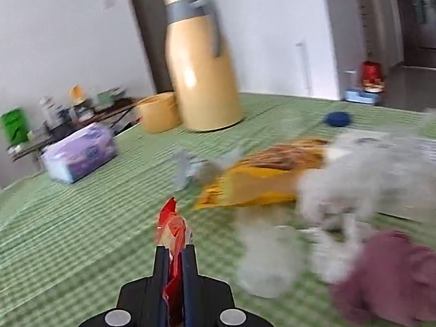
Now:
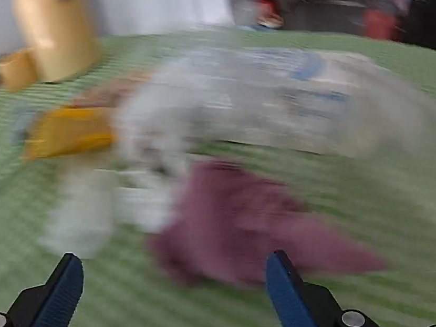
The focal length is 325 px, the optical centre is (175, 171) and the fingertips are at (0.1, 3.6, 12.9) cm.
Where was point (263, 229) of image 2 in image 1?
[429, 283]
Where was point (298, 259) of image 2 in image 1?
out of view
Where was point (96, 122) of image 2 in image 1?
[270, 182]
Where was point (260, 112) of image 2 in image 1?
[416, 194]
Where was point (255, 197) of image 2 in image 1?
[425, 259]
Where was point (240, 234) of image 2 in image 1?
[415, 285]
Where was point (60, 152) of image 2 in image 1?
[240, 204]
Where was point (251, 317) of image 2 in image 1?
out of view
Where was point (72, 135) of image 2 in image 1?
[251, 190]
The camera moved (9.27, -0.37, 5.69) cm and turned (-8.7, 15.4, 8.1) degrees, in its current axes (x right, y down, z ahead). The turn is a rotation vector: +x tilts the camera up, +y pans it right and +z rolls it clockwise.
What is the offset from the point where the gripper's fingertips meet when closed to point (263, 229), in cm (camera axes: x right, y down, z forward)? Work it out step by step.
Match in image 1: (429, 283)
Lens distortion: too large to triangulate
Depth by eye ≈ 16.6 cm
Right of the camera ≈ 4.7 cm
Down from the camera ≈ 3.1 cm
From the fingertips = (right, down, depth) − fingertips = (4.7, 3.1, 16.6) − (0.1, 3.6, 12.9) = (4.6, -0.5, 3.7) cm
Would closing now pinch that exact spot? no
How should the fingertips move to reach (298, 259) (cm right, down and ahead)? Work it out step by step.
Match in image 1: out of view, so can't triangulate
Depth by eye ≈ 15.8 cm
Right of the camera ≈ 6.5 cm
Down from the camera ≈ 4.7 cm
From the fingertips = (right, down, depth) − fingertips = (6.5, 4.7, 15.8) − (0.1, 3.6, 12.9) = (6.4, 1.1, 2.9) cm
Would closing now pinch that exact spot? no
